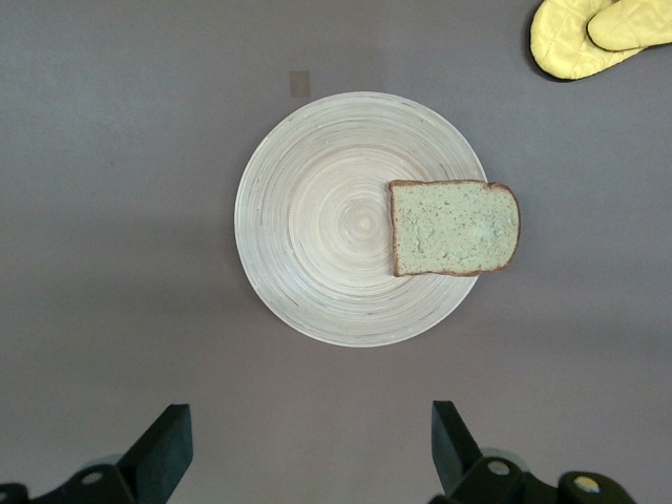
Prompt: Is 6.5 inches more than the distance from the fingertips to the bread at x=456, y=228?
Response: no

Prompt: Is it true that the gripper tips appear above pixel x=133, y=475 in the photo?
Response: yes

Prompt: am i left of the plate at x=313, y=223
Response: no

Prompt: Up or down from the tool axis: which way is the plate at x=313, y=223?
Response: up

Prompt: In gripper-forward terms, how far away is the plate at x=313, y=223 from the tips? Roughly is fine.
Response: 35 centimetres

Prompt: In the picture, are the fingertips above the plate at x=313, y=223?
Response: no

